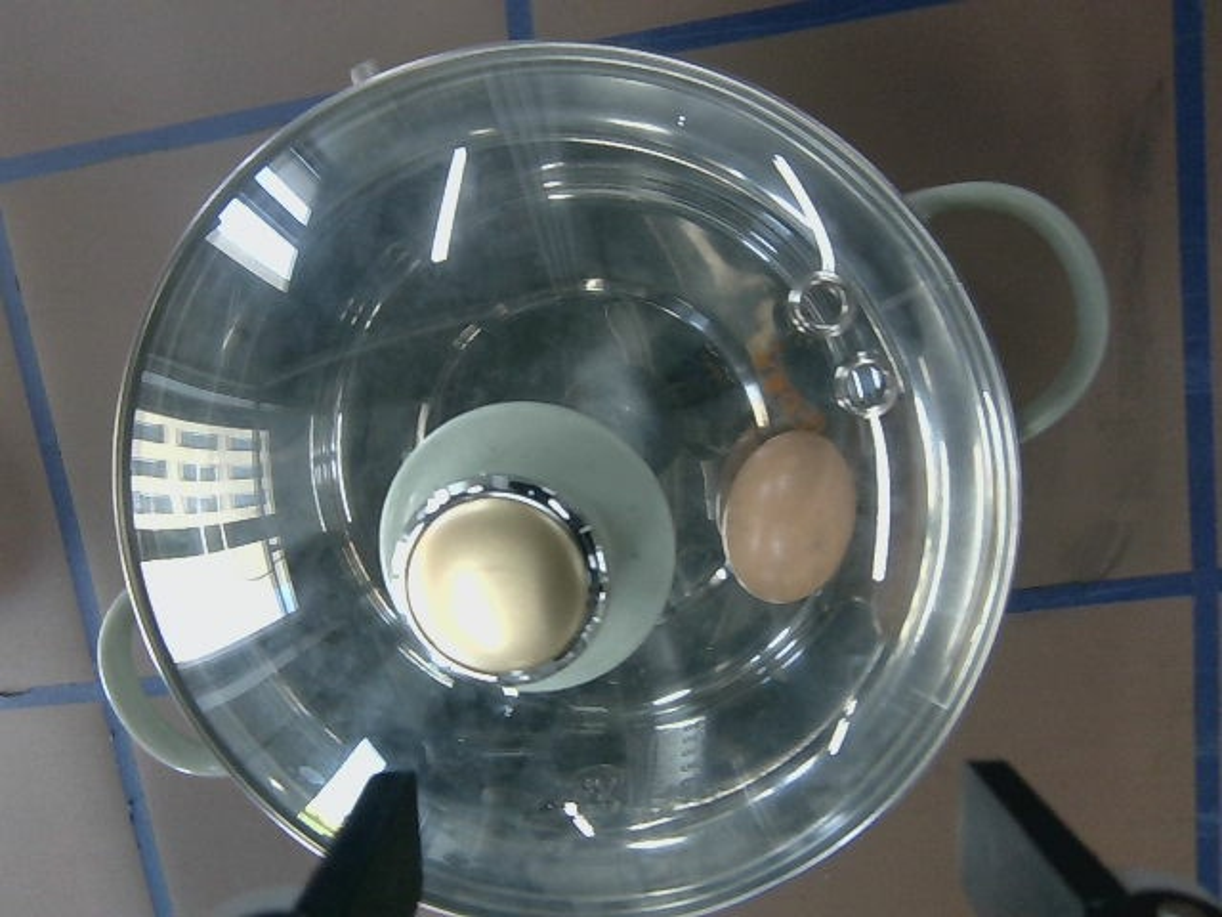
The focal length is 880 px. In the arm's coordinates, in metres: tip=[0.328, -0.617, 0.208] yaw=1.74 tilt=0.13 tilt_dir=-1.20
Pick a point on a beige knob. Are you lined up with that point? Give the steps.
Beige knob: pixel (499, 577)
Where the gripper would land: (708, 569)
Gap right in the picture ≈ -0.036 m
Gap up in the picture ≈ 0.035 m
Picture right, in the arm's axes = (cos(yaw), sin(yaw)) = (cos(1.74), sin(1.74)) = (-0.168, 0.986)
Picture up, in the arm's axes = (-sin(yaw), cos(yaw)) = (-0.986, -0.168)
Move = gap right × picture right + gap up × picture up = -0.036 × (-0.168, 0.986) + 0.035 × (-0.986, -0.168) = (-0.028, -0.041) m
Target = tip + move = (0.328, -0.617) + (-0.028, -0.041) = (0.300, -0.658) m
Length of the move = √((-0.028)² + (-0.041)²) = 0.050 m
Lined up (within 0.02 m)? 0.050 ≥ 0.02, so no
